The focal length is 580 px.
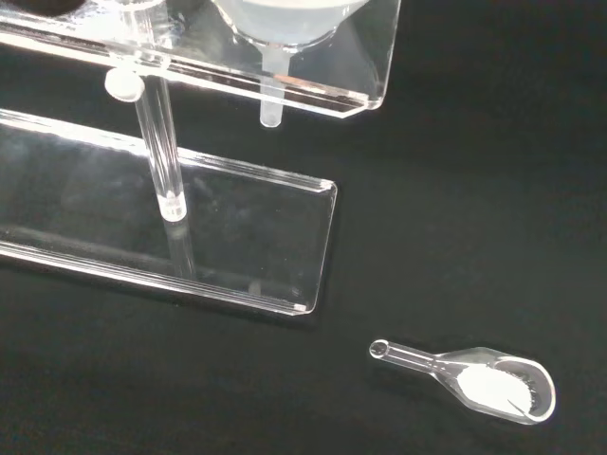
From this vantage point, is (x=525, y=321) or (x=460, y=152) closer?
(x=525, y=321)

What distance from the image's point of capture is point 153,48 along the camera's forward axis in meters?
0.200

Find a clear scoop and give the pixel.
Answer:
(478, 381)

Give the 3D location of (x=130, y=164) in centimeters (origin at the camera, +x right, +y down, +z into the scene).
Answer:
(-11.6, -4.2, 38.3)

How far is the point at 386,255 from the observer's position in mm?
373

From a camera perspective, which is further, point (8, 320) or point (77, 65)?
point (77, 65)

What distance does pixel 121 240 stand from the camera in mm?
357

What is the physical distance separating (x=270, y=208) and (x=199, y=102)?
99mm

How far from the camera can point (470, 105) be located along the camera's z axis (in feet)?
1.441

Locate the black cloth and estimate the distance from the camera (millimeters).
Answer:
[494,190], 406 millimeters

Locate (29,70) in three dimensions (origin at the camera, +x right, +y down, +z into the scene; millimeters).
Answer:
(-193, -110, 408)

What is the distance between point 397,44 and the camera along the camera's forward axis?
46.1 centimetres

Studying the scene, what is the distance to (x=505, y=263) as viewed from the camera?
14.96 inches

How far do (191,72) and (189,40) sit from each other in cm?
1.2

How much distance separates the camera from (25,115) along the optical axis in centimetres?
39.2

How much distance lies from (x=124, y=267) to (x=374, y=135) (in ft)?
0.637

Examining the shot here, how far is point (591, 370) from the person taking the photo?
353 mm

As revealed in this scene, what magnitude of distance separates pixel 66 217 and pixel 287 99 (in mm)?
216

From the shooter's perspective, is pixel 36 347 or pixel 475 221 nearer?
pixel 36 347
